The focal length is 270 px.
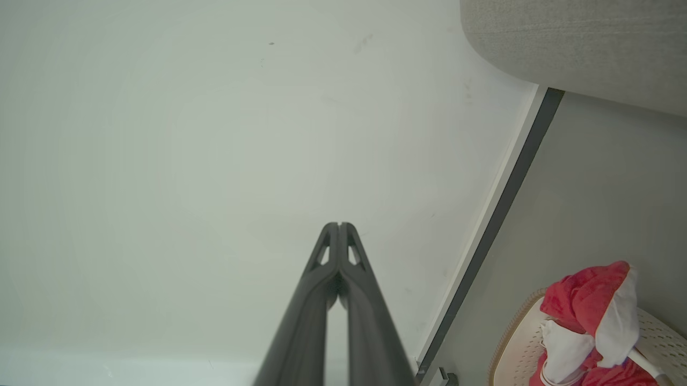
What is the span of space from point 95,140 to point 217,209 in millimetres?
274

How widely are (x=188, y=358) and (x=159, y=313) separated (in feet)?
0.840

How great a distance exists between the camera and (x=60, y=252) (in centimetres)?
65.8

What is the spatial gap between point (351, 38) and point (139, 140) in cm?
47.3

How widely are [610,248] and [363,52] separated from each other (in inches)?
22.28

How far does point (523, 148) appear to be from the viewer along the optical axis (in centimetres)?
58.8

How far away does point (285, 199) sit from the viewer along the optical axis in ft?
2.074

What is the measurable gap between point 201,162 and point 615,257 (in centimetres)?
81.4

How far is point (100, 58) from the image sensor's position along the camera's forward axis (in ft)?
1.491

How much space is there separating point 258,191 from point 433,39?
47.6 centimetres

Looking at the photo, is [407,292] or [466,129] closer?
[466,129]

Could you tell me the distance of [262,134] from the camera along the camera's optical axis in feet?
1.806

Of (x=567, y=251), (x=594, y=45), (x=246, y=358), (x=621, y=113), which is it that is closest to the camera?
(x=594, y=45)

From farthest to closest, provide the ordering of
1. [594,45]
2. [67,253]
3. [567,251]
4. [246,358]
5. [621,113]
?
[246,358] > [67,253] > [567,251] > [621,113] > [594,45]

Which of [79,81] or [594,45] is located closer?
[594,45]

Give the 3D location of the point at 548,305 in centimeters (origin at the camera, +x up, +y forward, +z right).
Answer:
(-13.0, 35.7, 29.6)

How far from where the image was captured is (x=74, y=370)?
3.064 feet

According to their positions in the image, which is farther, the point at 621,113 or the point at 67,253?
the point at 67,253

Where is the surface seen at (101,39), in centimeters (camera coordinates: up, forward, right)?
(30.9, 43.9, -42.1)

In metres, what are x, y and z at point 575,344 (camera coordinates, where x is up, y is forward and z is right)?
(-0.196, 0.369, 0.351)

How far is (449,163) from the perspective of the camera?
60.9 centimetres

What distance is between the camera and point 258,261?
726 mm

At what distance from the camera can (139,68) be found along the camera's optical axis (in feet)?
1.543
